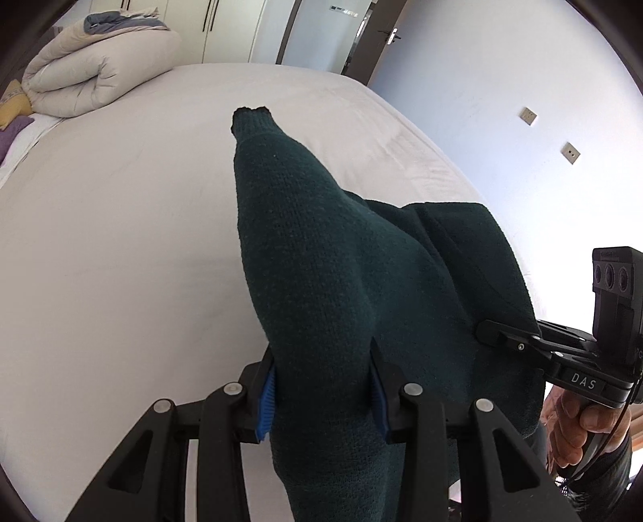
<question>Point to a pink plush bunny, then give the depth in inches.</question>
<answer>not in the image</answer>
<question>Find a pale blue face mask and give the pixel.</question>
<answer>no pale blue face mask visible</answer>
